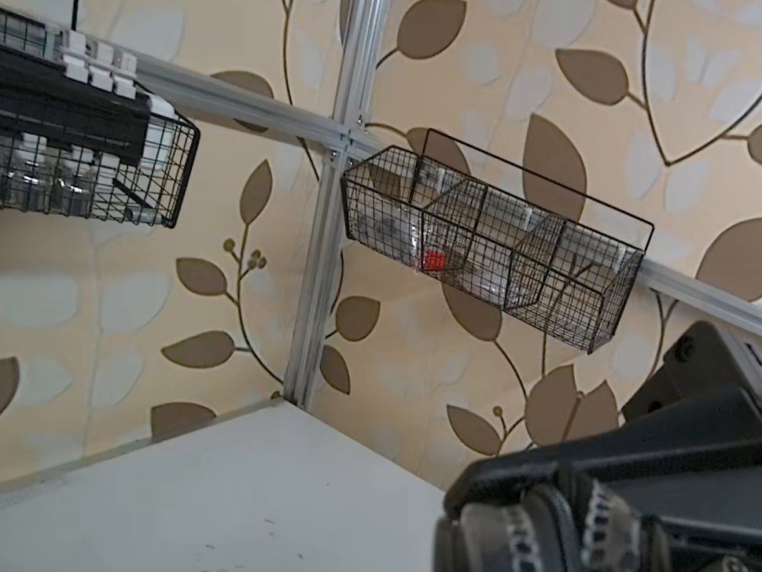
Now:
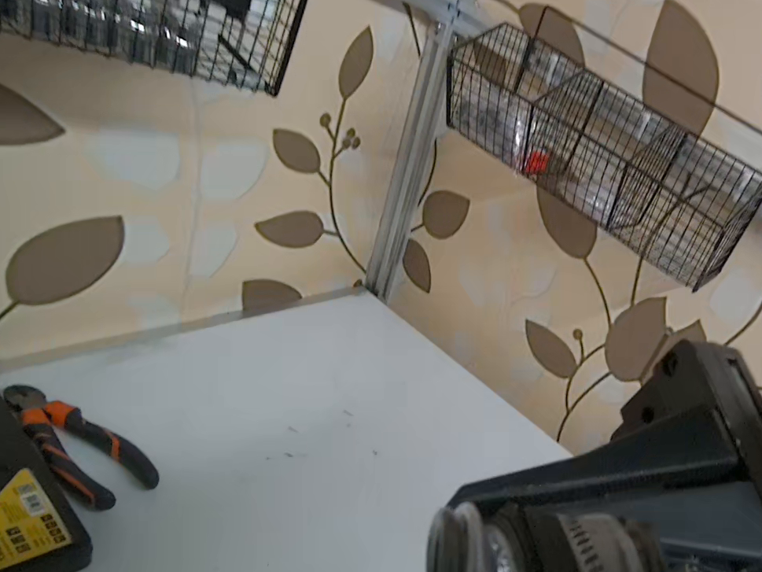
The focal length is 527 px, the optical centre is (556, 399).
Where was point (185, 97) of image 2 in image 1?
[82, 238]
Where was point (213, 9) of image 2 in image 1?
[106, 159]
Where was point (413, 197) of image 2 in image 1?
[324, 306]
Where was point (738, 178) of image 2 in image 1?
[615, 253]
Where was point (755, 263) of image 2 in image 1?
[643, 323]
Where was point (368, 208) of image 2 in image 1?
[279, 321]
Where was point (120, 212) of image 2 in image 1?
[15, 354]
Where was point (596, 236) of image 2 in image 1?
[501, 319]
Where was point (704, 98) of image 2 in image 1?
[577, 191]
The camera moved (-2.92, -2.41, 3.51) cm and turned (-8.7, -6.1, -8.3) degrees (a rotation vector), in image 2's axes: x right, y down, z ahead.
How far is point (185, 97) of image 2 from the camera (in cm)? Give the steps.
Same point in image 1: (82, 238)
Lens distortion: small, but non-square pixels can throw off triangulation
Depth: about 52.6 cm
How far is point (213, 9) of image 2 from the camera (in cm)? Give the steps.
Same point in image 1: (106, 159)
Lens distortion: small, but non-square pixels can throw off triangulation
Depth: about 35.4 cm
